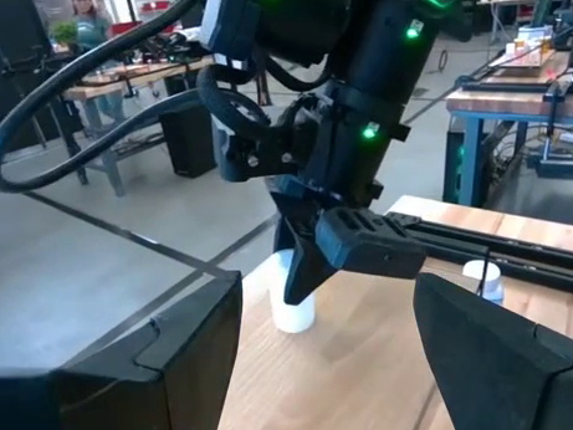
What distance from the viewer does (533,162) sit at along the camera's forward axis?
7.602 ft

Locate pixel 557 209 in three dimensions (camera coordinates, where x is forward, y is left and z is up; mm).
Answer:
(1994, -1385, 28)

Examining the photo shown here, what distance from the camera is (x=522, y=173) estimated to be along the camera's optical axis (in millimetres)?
2347

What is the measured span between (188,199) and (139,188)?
0.548 m

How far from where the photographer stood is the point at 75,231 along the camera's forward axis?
8.965ft

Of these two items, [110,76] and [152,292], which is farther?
[110,76]

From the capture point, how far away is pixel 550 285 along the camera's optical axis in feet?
1.724

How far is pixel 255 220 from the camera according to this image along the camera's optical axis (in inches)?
100.90

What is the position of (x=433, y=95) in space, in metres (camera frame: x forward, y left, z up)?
(4.550, -1.678, 1.368)

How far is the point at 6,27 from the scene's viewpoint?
154.96 inches

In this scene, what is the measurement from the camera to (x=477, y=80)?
1575mm

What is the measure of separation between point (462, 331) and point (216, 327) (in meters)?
0.050

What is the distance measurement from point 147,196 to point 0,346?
1.468 meters

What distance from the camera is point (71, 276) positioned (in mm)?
2262

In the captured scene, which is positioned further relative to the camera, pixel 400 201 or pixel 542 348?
pixel 400 201

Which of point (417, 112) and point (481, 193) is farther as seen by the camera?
point (417, 112)

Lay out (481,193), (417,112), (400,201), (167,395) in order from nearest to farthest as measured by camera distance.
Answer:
1. (167,395)
2. (400,201)
3. (481,193)
4. (417,112)

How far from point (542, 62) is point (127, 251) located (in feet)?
7.635

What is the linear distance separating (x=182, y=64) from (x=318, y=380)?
139.92 inches

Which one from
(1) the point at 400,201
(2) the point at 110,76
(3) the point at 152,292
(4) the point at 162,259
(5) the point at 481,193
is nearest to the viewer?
(1) the point at 400,201

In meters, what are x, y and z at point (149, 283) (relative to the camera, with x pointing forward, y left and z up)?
(2.108, 0.709, -0.360)

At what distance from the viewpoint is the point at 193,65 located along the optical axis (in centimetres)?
347.0

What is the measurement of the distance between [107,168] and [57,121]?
613mm
